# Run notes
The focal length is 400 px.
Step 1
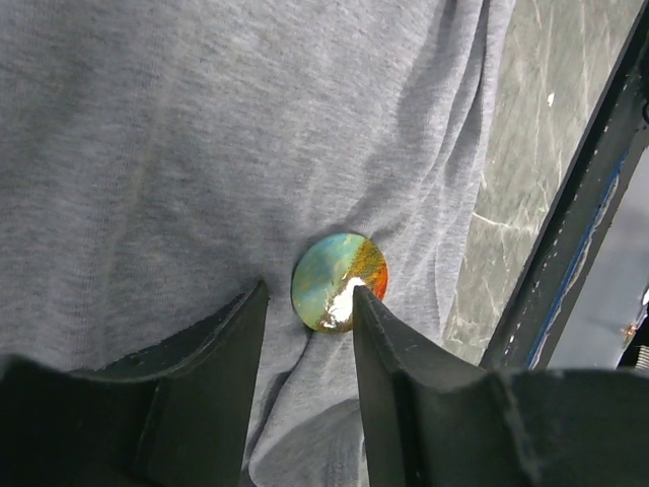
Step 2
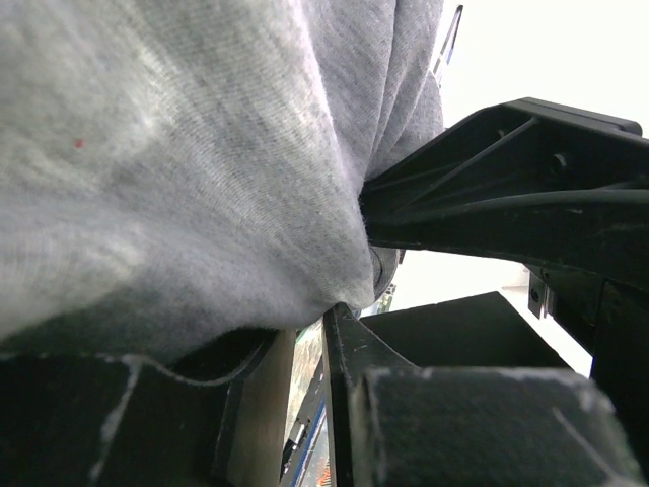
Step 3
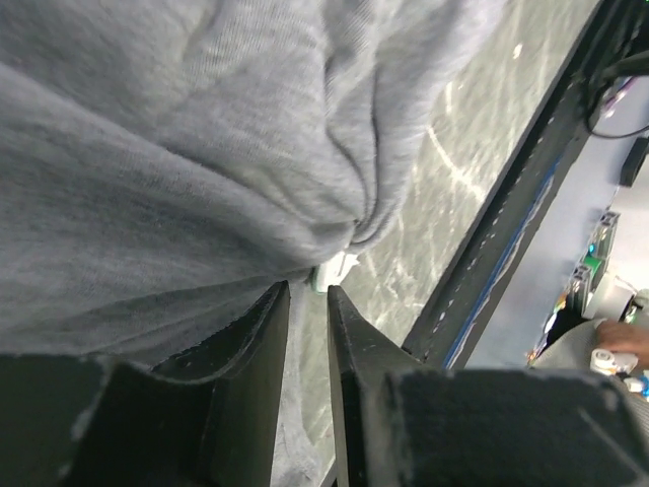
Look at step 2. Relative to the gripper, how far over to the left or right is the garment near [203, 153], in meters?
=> 0.016 meters to the left
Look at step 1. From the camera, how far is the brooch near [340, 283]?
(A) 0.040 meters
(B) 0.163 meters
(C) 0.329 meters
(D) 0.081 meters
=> (B) 0.163 meters
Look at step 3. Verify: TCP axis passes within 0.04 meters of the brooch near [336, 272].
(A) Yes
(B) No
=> (A) Yes
